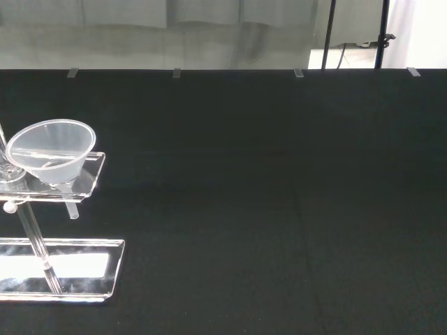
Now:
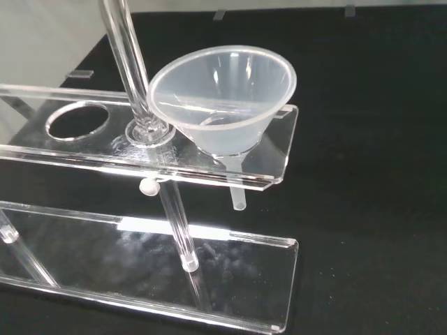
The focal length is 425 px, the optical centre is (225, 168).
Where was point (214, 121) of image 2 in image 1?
[51, 163]
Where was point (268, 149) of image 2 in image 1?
[86, 178]
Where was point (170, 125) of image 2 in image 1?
[22, 168]
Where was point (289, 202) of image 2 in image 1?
[121, 215]
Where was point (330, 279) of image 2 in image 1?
[144, 261]
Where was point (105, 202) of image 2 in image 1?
out of view
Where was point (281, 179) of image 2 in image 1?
[89, 194]
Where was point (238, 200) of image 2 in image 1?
[73, 212]
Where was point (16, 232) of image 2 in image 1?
out of view
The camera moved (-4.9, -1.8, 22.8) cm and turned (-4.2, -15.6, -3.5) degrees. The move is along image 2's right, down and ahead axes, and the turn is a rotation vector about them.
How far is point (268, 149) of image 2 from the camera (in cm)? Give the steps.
Same point in image 1: (86, 178)
Lens distortion: small
Corrected for the turn = (86, 178) rotated by (4.2, 15.6, 3.5) degrees = (207, 142)
Parallax in x = 207 - 268 = -61 px
Pixels from centre = 207 - 225 = -18 px
Depth = (focal length * move right - pixels from centre * move ahead) / parallax = (425 * (-4.9) - (-18) * 22.8) / (-61) = (-2082.5 - (-410.4)) / (-61) = -1672.1 / (-61) = 27.4 cm
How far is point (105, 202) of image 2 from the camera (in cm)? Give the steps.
Same point in image 1: out of view, so can't triangulate
Estimated depth ≈ 50.1 cm
